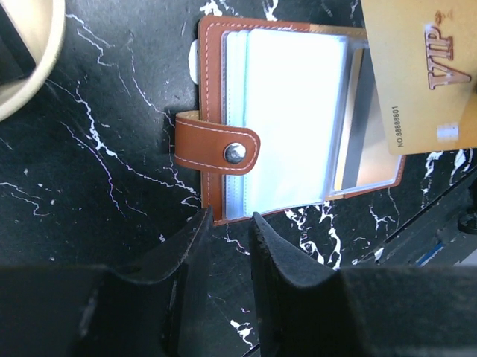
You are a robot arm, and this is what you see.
### If we only count the gripper's forward direction, how far is the card holder located at 234,117 from the fingertips? Round it.
3 cm

